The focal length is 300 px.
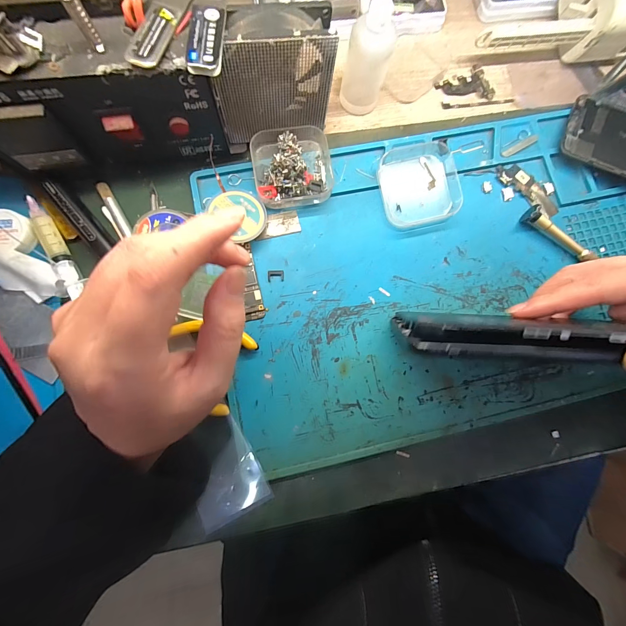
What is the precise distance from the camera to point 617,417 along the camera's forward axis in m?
0.24

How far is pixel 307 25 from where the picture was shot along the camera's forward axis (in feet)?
0.59

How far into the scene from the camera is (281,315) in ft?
0.78

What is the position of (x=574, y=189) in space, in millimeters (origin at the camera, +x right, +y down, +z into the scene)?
(231, -109, 265)

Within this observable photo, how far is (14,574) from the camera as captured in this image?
5.97 inches

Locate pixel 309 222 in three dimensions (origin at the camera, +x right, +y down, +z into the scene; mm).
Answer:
(-3, -75, 247)

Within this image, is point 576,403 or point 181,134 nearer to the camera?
point 181,134

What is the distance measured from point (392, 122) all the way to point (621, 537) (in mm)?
1269

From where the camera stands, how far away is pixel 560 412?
0.788 ft

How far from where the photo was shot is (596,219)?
0.870 feet

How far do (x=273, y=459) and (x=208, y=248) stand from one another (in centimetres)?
17.1

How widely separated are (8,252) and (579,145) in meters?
0.47

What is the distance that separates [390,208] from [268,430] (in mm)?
203

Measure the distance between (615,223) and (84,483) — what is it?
446 millimetres

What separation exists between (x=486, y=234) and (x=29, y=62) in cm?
32.4

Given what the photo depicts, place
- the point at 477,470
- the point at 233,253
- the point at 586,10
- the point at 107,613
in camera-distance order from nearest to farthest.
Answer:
the point at 233,253 < the point at 477,470 < the point at 586,10 < the point at 107,613

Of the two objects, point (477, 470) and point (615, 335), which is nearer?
point (615, 335)

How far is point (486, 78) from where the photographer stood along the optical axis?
281mm

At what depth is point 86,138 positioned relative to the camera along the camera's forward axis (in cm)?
20.1

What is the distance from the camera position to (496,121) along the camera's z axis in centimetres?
26.9

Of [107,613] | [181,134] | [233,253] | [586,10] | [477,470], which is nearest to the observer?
[233,253]

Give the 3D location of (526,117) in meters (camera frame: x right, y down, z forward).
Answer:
(0.194, -0.178, 0.270)
